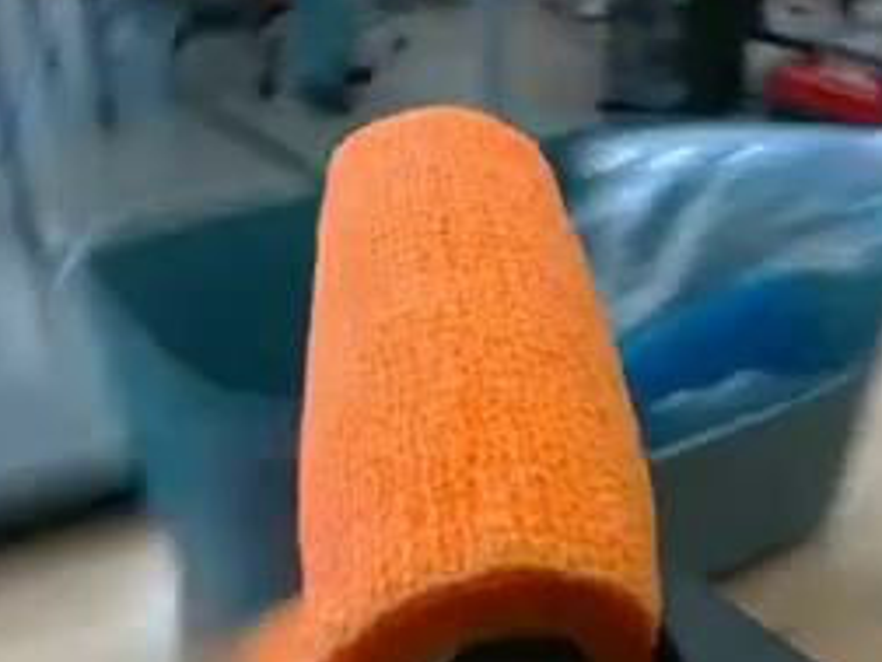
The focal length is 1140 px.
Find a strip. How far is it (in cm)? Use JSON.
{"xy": [456, 352], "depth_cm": 11.0}
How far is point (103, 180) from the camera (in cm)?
368.5
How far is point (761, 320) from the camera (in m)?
0.412
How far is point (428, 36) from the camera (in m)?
4.747
